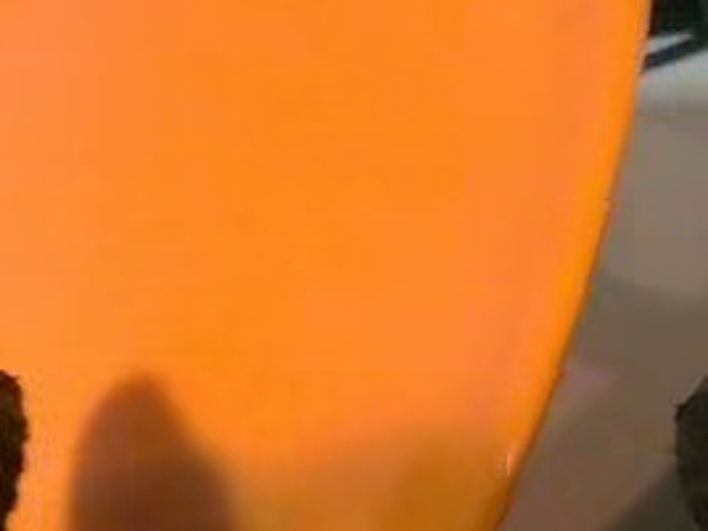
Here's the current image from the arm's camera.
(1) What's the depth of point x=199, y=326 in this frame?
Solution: About 11.9 cm.
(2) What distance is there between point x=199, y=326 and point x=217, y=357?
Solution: Just about 0.6 cm.
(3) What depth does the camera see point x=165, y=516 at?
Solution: Estimated at 10.6 cm.
